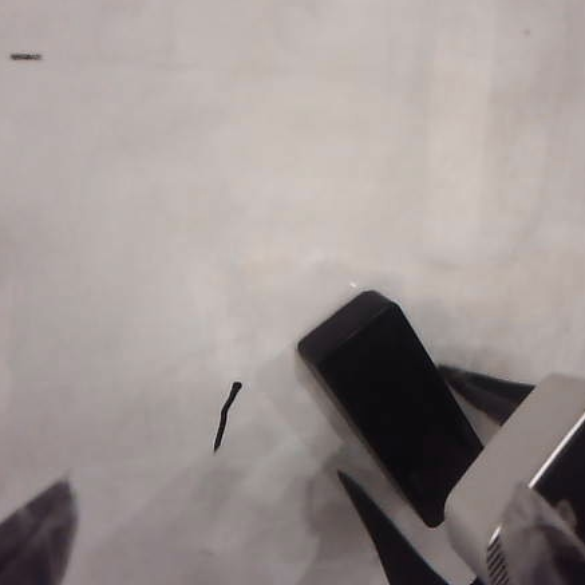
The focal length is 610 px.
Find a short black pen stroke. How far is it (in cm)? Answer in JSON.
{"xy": [224, 414], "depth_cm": 29.3}
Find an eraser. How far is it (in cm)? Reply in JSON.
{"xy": [391, 404], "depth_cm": 29.6}
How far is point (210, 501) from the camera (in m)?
0.302
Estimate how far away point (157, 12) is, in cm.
24.0
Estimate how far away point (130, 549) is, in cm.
29.1
